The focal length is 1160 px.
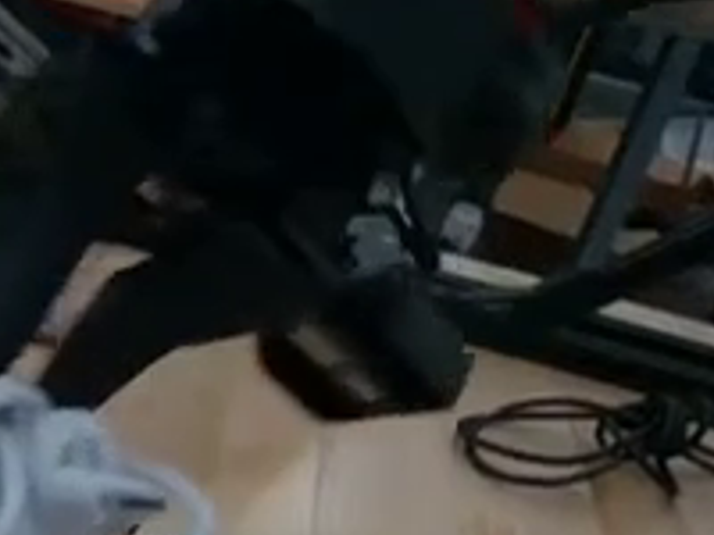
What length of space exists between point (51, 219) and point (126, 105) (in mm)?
30

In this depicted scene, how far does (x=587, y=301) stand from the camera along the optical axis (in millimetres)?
768

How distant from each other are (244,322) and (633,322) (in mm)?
588

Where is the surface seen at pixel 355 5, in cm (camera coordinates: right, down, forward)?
(-0.2, -5.1, 24.3)

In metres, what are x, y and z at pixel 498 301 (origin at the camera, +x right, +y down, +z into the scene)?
(0.084, 0.023, 0.772)

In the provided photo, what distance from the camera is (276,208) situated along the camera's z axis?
271mm

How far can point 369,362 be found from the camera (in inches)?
11.86

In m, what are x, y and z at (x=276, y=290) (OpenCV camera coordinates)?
(-0.019, 0.005, 0.272)

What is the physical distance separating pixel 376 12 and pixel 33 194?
84 mm

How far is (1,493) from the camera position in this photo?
22.2cm

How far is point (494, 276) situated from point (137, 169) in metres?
0.594

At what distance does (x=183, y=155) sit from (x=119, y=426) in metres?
0.286

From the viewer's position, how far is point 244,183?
0.270m

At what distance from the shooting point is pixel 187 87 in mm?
266

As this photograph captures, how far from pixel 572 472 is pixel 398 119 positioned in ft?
1.361

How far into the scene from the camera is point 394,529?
0.518 meters

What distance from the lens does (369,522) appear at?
0.518 meters

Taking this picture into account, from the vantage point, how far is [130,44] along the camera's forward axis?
265 millimetres
